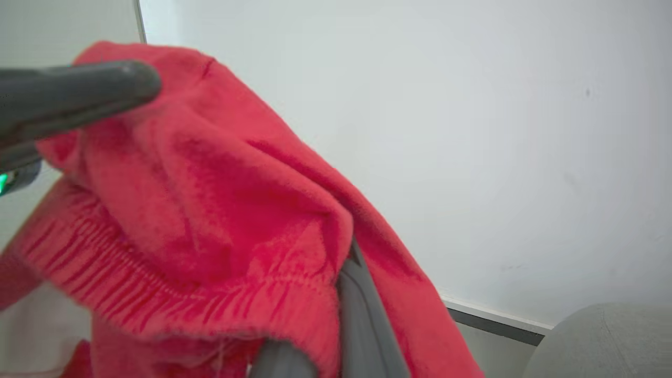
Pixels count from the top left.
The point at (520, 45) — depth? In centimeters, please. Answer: 43.5 centimeters.
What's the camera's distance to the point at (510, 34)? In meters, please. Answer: 0.434 meters.
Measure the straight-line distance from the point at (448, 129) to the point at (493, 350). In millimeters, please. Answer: 535 millimeters.
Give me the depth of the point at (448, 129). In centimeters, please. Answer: 54.0 centimeters.
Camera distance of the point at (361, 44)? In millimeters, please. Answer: 552 millimeters.
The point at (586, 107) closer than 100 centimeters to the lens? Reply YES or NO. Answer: YES.
